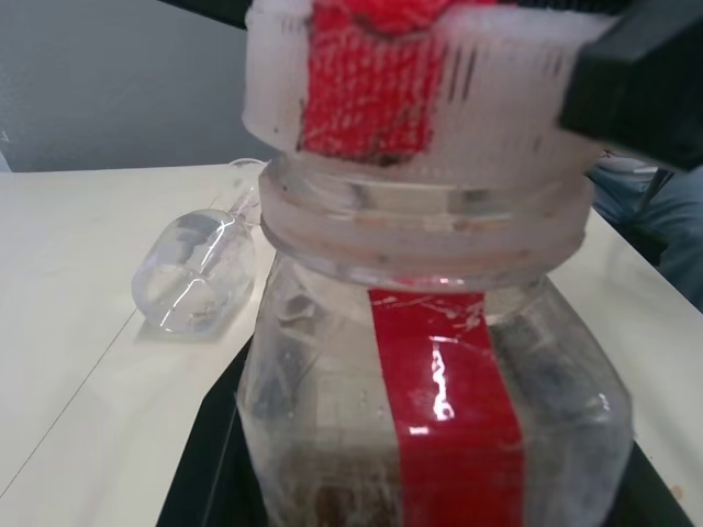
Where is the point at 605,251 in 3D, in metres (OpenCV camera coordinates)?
(0.223, -0.011, 0.387)

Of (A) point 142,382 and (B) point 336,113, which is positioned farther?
(A) point 142,382

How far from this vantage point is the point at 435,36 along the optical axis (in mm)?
70

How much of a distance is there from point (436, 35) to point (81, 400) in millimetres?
306

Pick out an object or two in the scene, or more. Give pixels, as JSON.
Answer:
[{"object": "glass", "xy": [197, 276]}]

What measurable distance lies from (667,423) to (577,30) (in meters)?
0.252

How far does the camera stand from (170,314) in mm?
303

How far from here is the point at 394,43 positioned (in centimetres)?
7.1

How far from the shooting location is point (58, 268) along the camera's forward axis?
0.416m

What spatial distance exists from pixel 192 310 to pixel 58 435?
10.7 centimetres

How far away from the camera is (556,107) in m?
0.080

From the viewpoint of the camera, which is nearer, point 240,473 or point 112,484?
point 240,473

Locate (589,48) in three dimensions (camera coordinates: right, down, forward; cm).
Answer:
(3.4, -3.2, 6.4)

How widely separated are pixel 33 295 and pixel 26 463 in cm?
19.0

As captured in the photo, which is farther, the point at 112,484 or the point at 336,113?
the point at 112,484

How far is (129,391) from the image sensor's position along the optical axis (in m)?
0.281

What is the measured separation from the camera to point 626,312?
12.52 inches

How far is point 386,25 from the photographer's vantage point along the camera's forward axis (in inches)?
2.76
